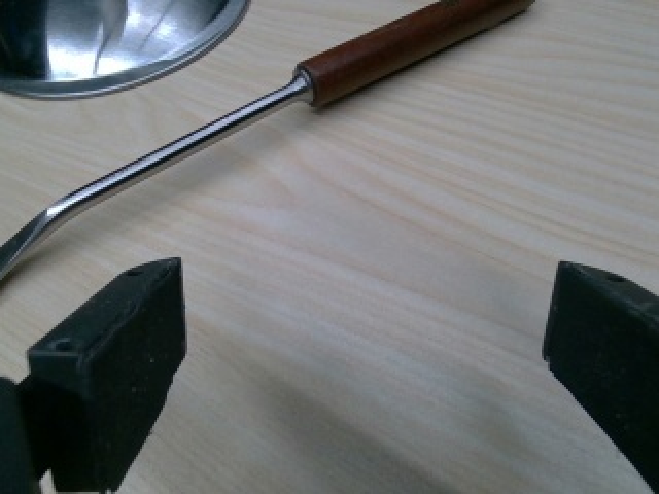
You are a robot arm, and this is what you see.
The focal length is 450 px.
(1) Estimate the distance between the camera and the spatula at <194, 145>. Write numbers in words.
Solution: six inches
(2) Find the real distance, not the image one, between the spatula at <194, 145> and the spot at <266, 140>. Write numbers in words.
Solution: one inch
(3) Which of the spot at <266, 140> and the spot at <412, 289> is the camera farther from?
Solution: the spot at <266, 140>
